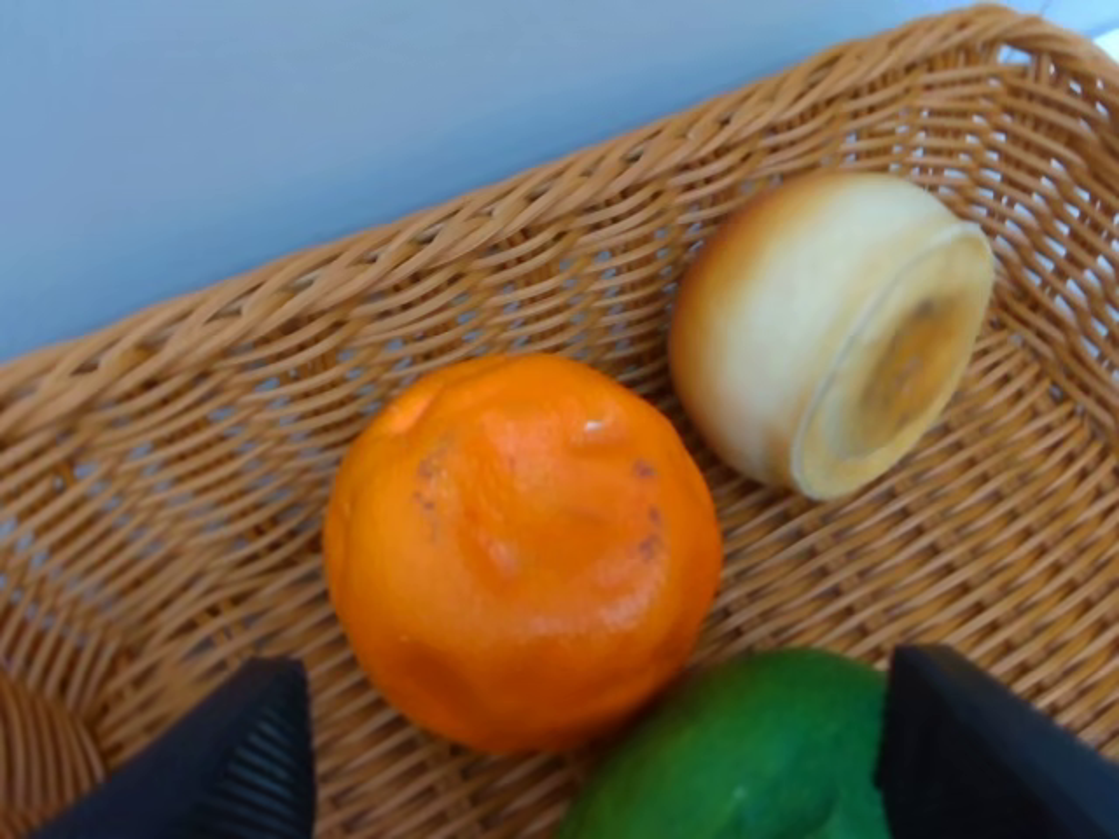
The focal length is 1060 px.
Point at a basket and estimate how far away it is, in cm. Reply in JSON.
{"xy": [172, 441], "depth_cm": 19.9}
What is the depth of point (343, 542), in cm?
18.3
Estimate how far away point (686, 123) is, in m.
0.221
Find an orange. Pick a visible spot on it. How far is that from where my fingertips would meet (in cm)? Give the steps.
Where the fingertips would meet: pixel (597, 685), depth ≈ 12.4 cm
Orange: pixel (527, 549), depth ≈ 17.5 cm
Ahead = object depth - fingertip depth = 17.5 - 12.4 = 5.1 cm
Right of the fingertips ≈ -1.0 cm
Down from the fingertips ≈ -1.0 cm
Total distance = √(ahead² + right² + down²) = √(5.1² + (-1.0)² + (-1.0)²) = 5.3 cm
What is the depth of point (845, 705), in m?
0.160
